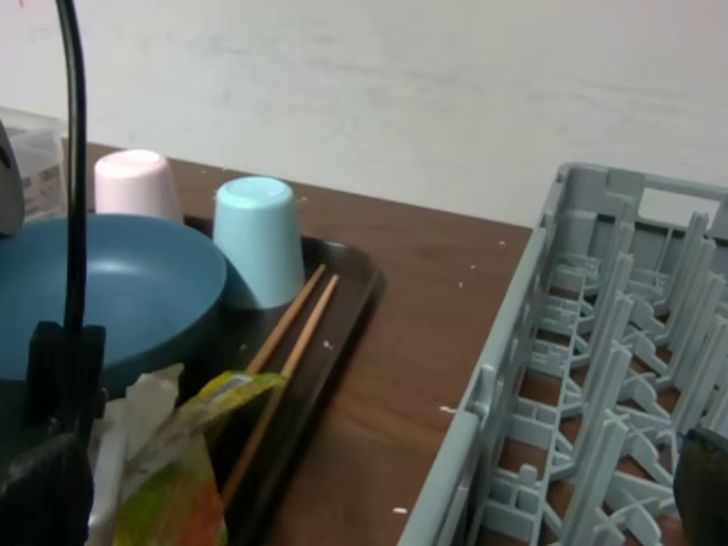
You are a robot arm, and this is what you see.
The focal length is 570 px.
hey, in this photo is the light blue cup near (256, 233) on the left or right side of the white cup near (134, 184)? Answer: right
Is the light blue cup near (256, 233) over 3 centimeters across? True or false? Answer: true
